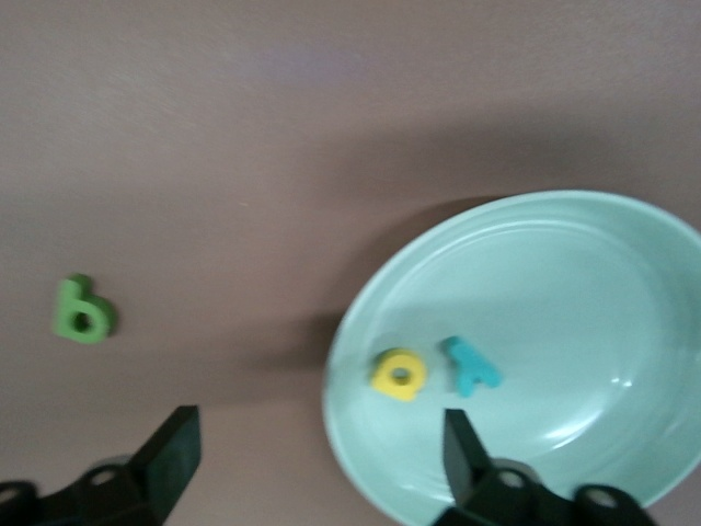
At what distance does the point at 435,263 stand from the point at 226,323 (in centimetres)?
10.9

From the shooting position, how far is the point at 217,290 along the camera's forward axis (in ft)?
0.690

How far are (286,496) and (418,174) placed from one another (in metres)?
0.203

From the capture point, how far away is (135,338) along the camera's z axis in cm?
21.8

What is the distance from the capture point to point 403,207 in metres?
0.197

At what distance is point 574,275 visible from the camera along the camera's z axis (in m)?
0.203

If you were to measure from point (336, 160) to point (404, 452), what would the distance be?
161 mm

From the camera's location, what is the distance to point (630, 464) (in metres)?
0.231

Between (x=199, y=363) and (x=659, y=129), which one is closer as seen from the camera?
(x=659, y=129)

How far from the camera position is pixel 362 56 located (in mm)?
177

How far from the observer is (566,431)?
234 mm

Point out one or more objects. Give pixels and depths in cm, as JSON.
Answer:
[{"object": "green plate", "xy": [570, 306], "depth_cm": 20.9}]

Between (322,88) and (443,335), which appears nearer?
(322,88)

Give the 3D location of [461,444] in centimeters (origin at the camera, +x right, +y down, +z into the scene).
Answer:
(3.2, 5.2, 12.3)

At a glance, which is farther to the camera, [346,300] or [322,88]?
[346,300]

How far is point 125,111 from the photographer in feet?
0.602

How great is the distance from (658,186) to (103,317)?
0.892 ft

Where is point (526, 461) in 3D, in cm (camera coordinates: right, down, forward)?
(9.9, 11.3, 24.1)
